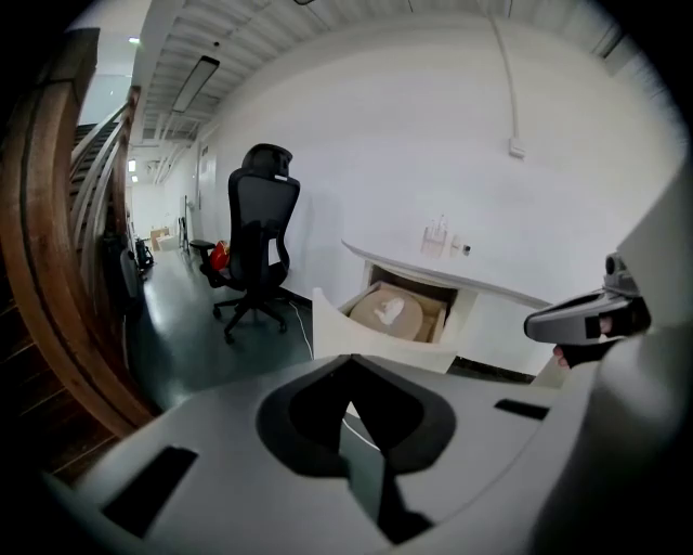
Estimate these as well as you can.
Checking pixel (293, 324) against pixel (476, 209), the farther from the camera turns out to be pixel (293, 324).
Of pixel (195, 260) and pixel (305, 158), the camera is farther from pixel (195, 260).
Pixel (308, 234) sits 46.5 inches from the camera.
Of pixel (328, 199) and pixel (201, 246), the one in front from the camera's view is pixel (201, 246).
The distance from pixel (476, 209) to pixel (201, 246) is 58.5 inches.
